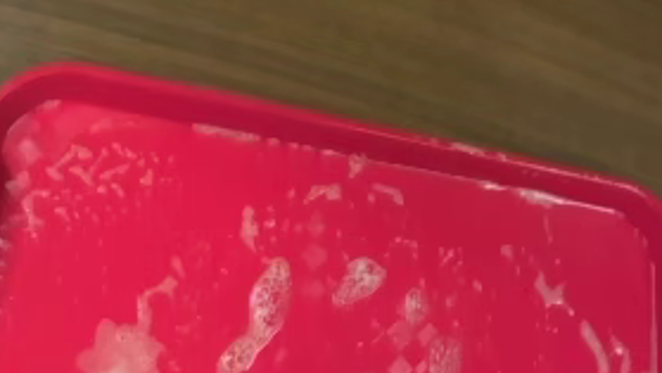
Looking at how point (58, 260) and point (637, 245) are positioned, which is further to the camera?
point (637, 245)

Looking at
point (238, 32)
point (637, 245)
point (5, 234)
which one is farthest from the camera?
point (637, 245)

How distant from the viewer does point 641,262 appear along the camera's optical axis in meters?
0.486

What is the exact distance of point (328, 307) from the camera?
39.8 centimetres

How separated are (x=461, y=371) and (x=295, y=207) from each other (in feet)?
0.412

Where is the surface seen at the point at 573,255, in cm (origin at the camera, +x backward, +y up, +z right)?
(-46.7, -4.1, 13.7)

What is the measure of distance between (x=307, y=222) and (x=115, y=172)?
10.2 centimetres

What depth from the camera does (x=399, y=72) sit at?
1.484ft

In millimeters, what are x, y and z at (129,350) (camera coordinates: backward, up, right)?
(-351, -77, -95)

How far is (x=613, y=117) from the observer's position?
507mm

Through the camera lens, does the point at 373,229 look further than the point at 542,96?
No

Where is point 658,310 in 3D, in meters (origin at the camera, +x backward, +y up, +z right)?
(-0.480, -0.074, 0.190)

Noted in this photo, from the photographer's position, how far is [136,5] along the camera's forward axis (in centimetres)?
39.7

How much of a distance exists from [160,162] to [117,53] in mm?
61

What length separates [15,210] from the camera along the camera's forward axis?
0.345 m

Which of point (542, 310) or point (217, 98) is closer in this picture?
point (217, 98)

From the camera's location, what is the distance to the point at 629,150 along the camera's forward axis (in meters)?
0.507

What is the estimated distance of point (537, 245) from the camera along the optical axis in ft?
1.503

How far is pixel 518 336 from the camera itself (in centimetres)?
44.0

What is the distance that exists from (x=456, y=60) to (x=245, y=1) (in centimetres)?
13.0

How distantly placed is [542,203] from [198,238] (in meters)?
0.206

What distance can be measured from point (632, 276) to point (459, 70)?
0.522 feet

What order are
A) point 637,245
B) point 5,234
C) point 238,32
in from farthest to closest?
point 637,245
point 238,32
point 5,234
